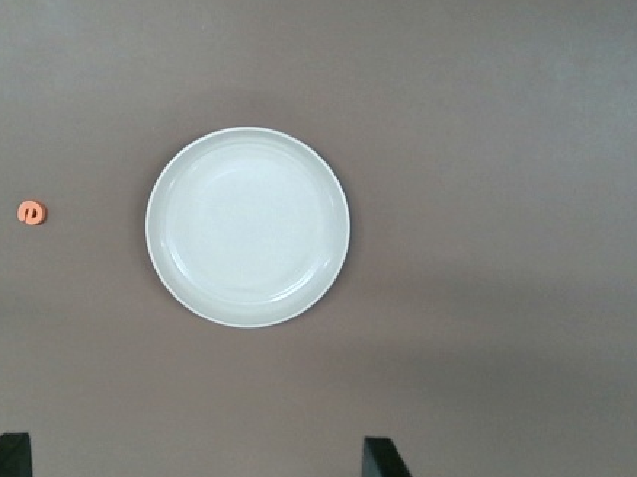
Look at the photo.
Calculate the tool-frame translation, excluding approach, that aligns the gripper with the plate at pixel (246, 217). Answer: 0.9 in right; 1.6 in up.
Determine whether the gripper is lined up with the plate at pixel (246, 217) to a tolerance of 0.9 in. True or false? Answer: false
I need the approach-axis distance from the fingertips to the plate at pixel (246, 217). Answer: About 16.1 in.
